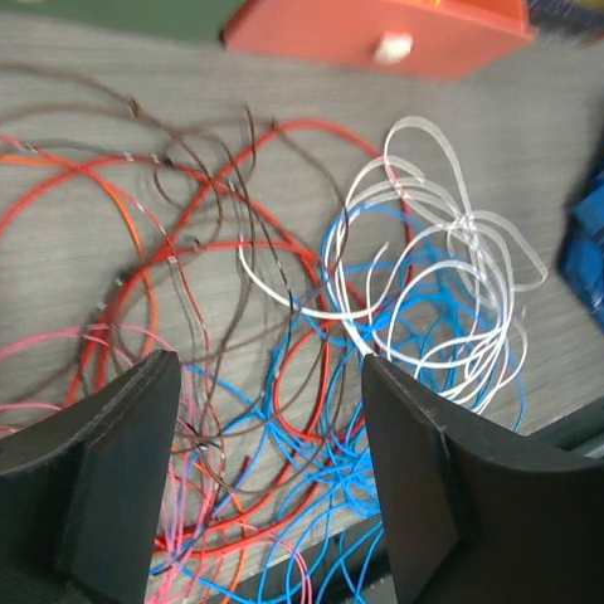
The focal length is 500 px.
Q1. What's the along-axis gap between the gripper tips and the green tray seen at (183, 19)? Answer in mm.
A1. 173mm

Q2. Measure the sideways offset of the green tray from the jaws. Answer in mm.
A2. 42mm to the left

